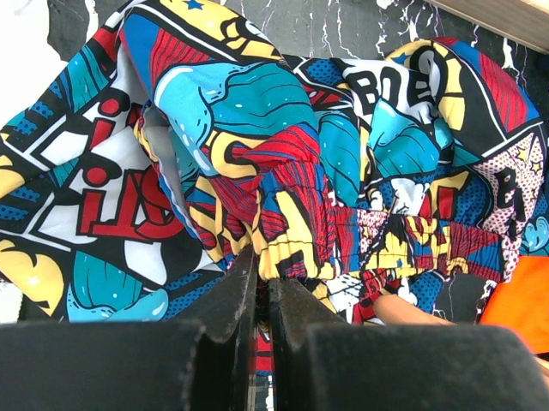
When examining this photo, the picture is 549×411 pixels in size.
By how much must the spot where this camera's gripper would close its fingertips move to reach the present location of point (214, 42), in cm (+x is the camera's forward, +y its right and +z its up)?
(2.9, -2.4, 9.8)

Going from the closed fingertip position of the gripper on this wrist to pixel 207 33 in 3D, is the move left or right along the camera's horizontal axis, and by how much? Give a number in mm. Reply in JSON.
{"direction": "left", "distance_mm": 28}

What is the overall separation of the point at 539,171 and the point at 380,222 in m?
0.13

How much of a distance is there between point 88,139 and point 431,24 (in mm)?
289

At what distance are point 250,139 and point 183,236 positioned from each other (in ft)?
0.44

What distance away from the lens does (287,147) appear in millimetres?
133

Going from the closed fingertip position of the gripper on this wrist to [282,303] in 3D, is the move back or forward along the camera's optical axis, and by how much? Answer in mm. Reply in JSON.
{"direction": "back", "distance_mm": 63}

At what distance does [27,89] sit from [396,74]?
0.25 m

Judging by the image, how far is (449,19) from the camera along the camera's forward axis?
322mm

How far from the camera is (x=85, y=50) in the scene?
0.20 meters

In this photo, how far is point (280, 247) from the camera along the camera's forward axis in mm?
118

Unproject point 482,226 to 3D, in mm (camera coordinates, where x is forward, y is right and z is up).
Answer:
(285, 160, -16)

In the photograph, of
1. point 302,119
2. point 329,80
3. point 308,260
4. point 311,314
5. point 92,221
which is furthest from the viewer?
point 329,80

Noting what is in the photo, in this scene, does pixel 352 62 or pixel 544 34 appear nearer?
pixel 352 62

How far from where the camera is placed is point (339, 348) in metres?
0.03

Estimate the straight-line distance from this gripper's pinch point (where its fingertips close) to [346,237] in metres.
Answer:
0.10

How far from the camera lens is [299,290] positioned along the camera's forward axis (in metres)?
0.10

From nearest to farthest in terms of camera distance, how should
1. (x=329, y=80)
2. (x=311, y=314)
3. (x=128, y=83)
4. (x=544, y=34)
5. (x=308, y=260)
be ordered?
(x=311, y=314)
(x=308, y=260)
(x=128, y=83)
(x=329, y=80)
(x=544, y=34)

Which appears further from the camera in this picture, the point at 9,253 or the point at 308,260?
the point at 9,253

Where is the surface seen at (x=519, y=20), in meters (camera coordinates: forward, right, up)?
(0.307, 0.202, 0.153)

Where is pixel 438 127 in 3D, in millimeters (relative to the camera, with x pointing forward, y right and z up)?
(276, 122, 58)

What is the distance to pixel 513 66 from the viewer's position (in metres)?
0.35

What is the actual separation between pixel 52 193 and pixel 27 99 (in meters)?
0.06

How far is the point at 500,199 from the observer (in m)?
0.28

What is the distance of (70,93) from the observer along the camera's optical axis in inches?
7.94

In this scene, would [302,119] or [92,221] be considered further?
[92,221]

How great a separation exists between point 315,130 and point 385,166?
0.15 m
